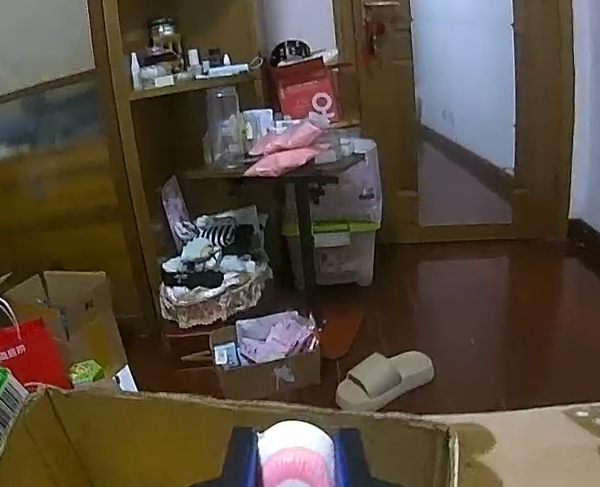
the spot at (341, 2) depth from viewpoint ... 1.62 meters
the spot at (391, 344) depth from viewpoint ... 1.31 meters
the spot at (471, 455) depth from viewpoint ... 0.32 meters
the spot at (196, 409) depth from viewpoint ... 0.24 meters
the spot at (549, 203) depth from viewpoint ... 1.86 meters
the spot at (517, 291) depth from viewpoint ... 1.54 meters
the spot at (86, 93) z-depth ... 1.25 meters
